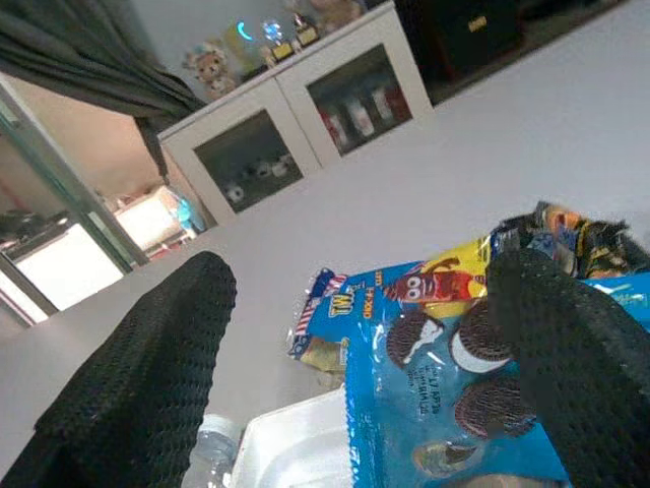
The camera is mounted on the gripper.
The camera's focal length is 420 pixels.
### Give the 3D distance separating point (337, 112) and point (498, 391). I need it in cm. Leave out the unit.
102.6

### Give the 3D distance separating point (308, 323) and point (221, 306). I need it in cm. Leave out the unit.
17.8

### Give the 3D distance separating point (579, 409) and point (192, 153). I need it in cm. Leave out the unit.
110.3

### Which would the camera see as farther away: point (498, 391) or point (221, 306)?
point (498, 391)

